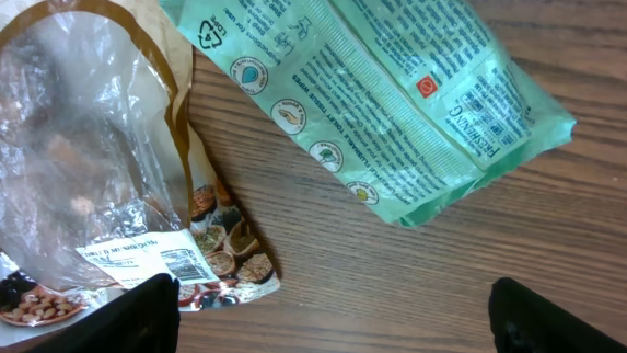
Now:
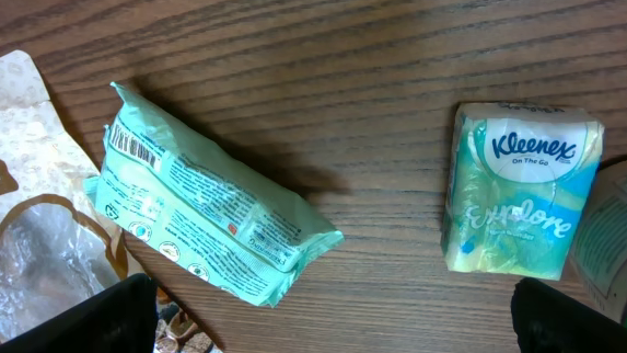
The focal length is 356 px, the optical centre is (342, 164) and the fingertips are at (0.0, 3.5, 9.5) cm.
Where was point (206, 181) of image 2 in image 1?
out of view
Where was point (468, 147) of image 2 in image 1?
out of view
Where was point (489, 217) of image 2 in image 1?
out of view
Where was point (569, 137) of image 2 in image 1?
out of view
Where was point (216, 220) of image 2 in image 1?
[401, 69]
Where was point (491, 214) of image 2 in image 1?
out of view
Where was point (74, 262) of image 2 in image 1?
[116, 116]
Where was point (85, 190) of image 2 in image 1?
out of view
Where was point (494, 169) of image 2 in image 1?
out of view
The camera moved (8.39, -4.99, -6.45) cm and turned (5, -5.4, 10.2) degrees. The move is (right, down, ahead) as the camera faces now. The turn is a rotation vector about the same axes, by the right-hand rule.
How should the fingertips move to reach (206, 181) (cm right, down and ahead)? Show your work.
In image 1: out of view, so can't triangulate
Estimated depth ≈ 16.1 cm
Right of the camera = (x − centre x) × depth / focal length = (206 − 342) × 16.1 / 356 = -6.2 cm
Down from the camera = (y − centre y) × depth / focal length = (181 − 164) × 16.1 / 356 = 0.8 cm
Offset = (right, down, depth) − fingertips = (-6.2, 0.8, 16.1) − (0.0, 3.5, 9.5) = (-6.2, -2.7, 6.6) cm
Between the fingers? no
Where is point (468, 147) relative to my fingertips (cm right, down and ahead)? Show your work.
In image 1: out of view, so can't triangulate
Estimated depth ≈ 13.8 cm
Right of the camera = (x − centre x) × depth / focal length = (468 − 342) × 13.8 / 356 = 4.9 cm
Down from the camera = (y − centre y) × depth / focal length = (147 − 164) × 13.8 / 356 = -0.7 cm
Offset = (right, down, depth) − fingertips = (4.9, -0.7, 13.8) − (0.0, 3.5, 9.5) = (4.9, -4.2, 4.3) cm
Between the fingers? no
